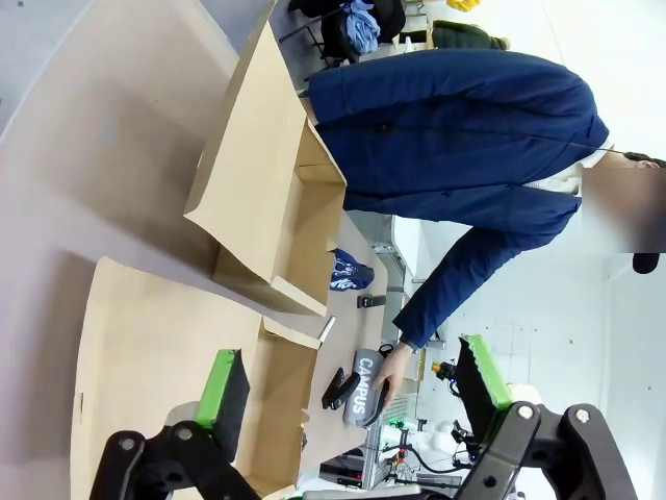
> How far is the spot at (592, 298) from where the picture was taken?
The depth is 2.785 meters.
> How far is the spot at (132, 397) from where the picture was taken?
The depth is 0.298 meters.
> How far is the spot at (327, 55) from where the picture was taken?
The depth is 2.097 meters.
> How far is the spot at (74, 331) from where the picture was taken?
The depth is 0.270 meters.
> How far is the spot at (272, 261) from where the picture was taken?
The depth is 0.424 meters.
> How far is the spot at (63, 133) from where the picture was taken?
The depth is 0.251 meters.
